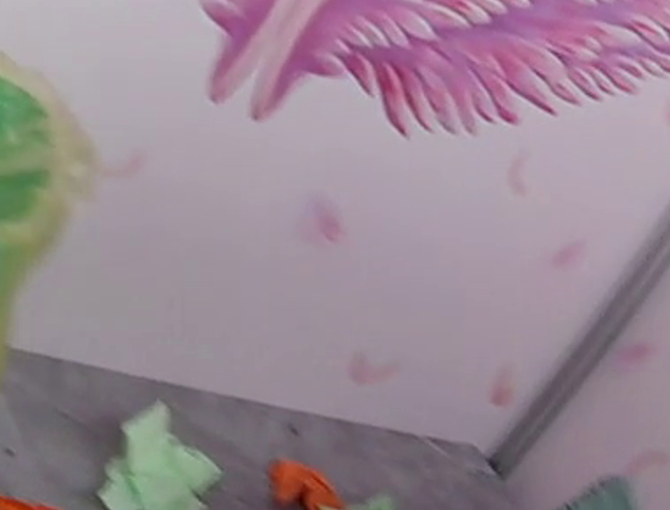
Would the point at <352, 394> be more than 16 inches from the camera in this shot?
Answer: Yes.
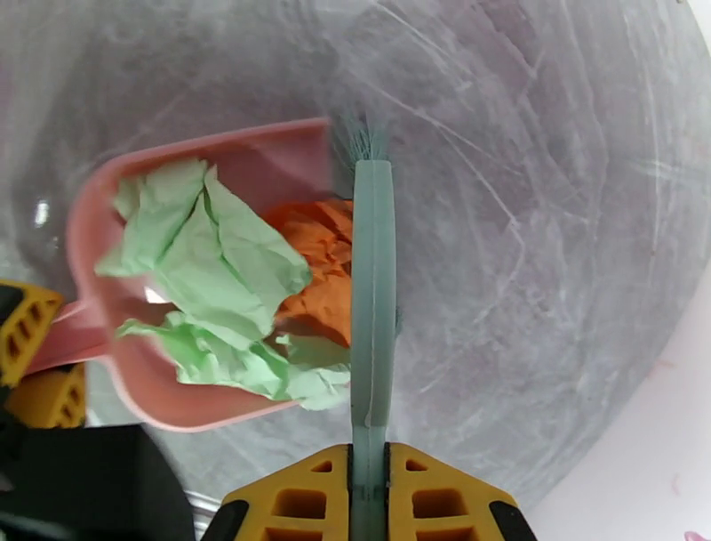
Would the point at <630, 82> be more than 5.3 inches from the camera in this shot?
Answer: Yes.
